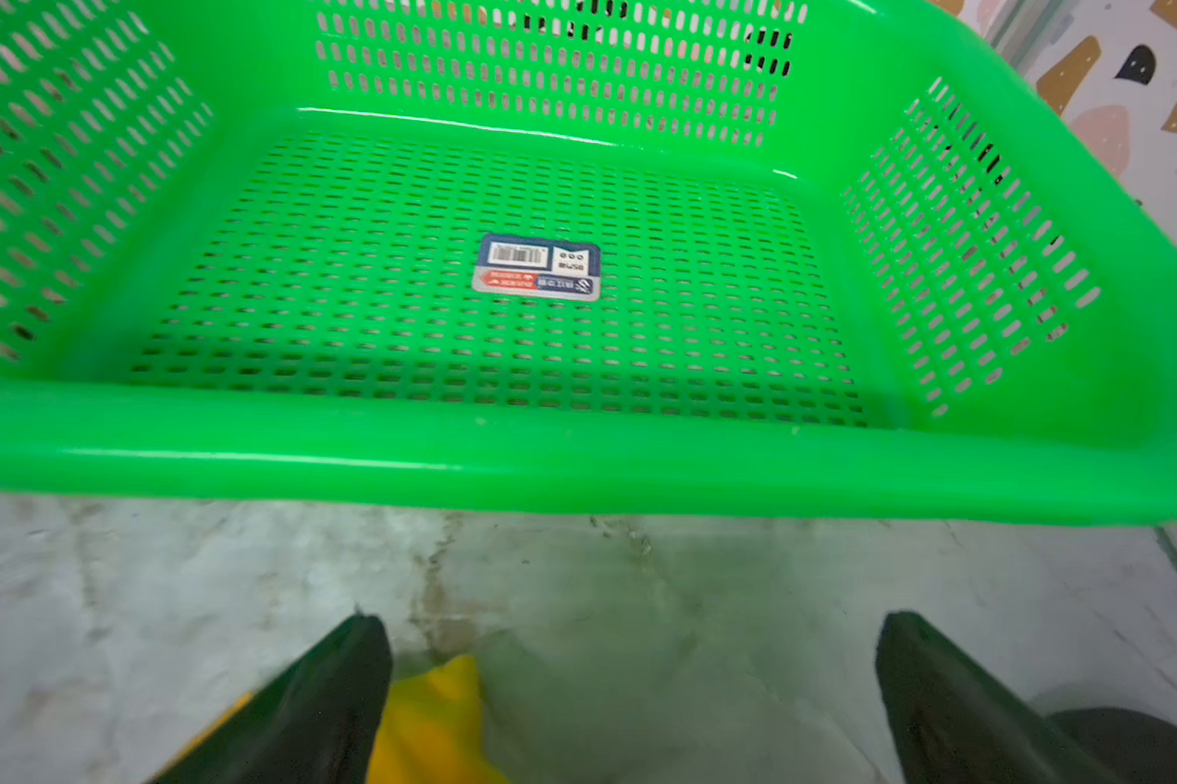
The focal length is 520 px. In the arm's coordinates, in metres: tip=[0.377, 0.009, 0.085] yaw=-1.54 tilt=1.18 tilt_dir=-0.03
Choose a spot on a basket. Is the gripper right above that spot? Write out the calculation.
Basket: pixel (550, 452)
Where the gripper would land: (602, 706)
Error right in the picture ≈ -0.019 m
Error up in the picture ≈ 0.020 m
Picture right, in the arm's axes = (cos(yaw), sin(yaw)) = (cos(-1.54), sin(-1.54)) = (0.031, -1.000)
Picture up, in the arm's axes = (-sin(yaw), cos(yaw)) = (1.000, 0.031)
Move = error right × picture right + error up × picture up = -0.019 × (0.031, -1.000) + 0.020 × (1.000, 0.031) = (0.019, 0.020) m
Goal = tip + move = (0.377, 0.009) + (0.019, 0.020) = (0.396, 0.029) m
Length of the move = √(0.019² + 0.020²) = 0.028 m
Lined up (within 0.02 m)? 0.028 ≥ 0.02, so no
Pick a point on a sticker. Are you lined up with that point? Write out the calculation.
Sticker: pixel (538, 265)
Where the gripper would land: (602, 706)
Error right in the picture ≈ -0.039 m
Error up in the picture ≈ 0.155 m
Picture right, in the arm's axes = (cos(yaw), sin(yaw)) = (cos(-1.54), sin(-1.54)) = (0.031, -1.000)
Picture up, in the arm's axes = (-sin(yaw), cos(yaw)) = (1.000, 0.031)
Move = error right × picture right + error up × picture up = -0.039 × (0.031, -1.000) + 0.155 × (1.000, 0.031) = (0.154, 0.044) m
Goal = tip + move = (0.377, 0.009) + (0.154, 0.044) = (0.531, 0.053) m
Length of the move = √(0.154² + 0.044²) = 0.160 m
Lined up (within 0.02 m)? 0.160 ≥ 0.02, so no
